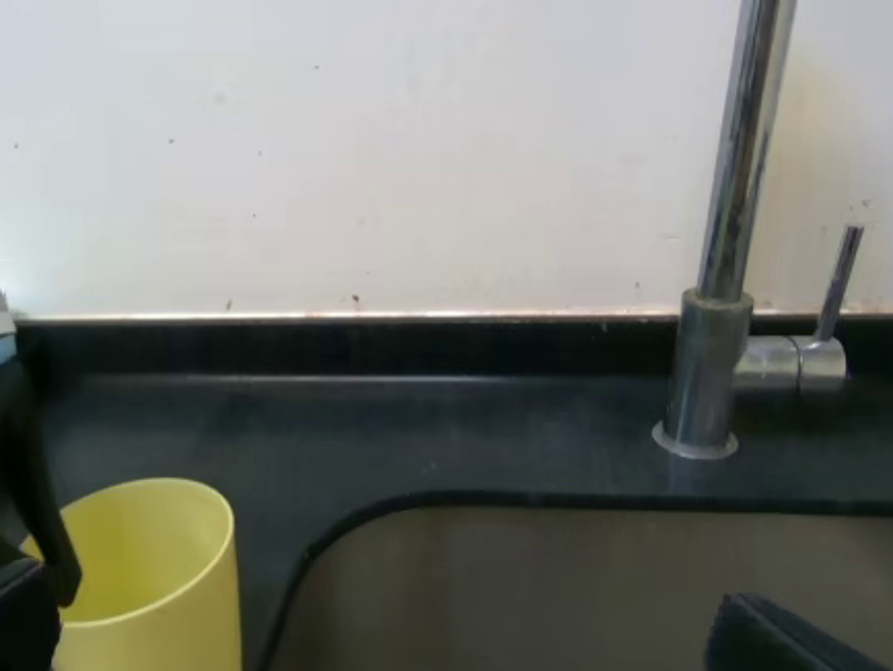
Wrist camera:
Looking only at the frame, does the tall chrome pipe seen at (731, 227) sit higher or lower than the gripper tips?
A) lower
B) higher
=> B) higher
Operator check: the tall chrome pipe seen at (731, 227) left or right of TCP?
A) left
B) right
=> B) right
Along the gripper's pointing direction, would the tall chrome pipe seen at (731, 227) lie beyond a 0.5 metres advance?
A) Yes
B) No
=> B) No
